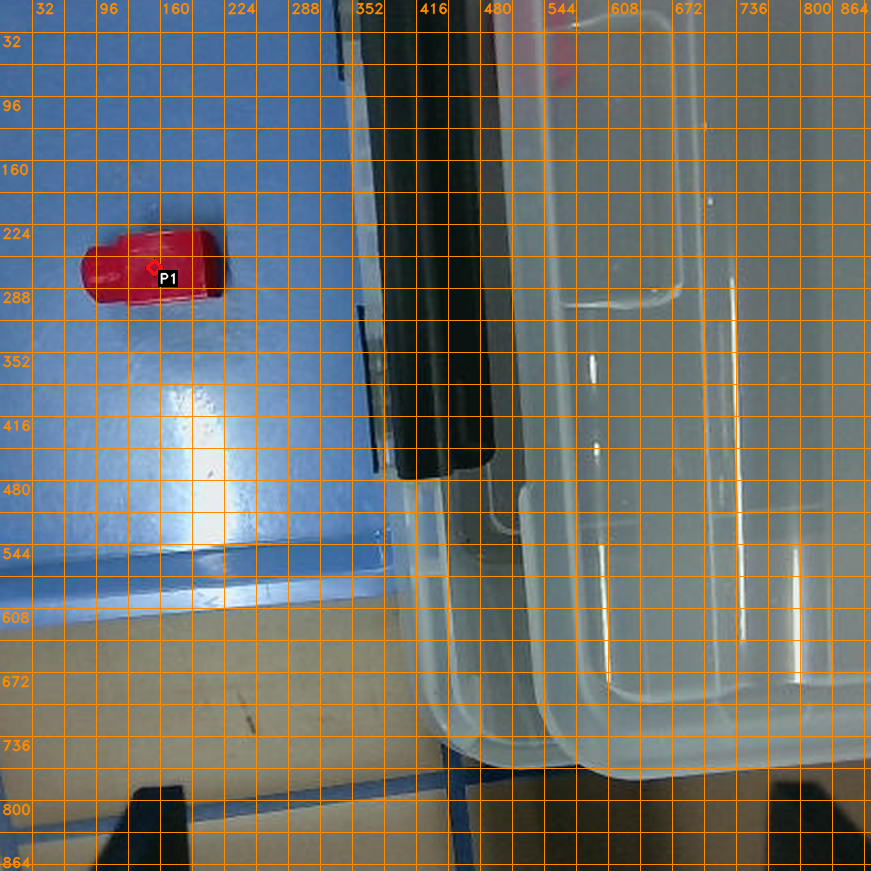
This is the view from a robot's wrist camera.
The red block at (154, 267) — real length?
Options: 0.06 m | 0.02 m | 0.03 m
0.06 m
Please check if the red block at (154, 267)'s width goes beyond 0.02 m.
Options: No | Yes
Yes
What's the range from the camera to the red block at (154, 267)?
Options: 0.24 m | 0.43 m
0.43 m
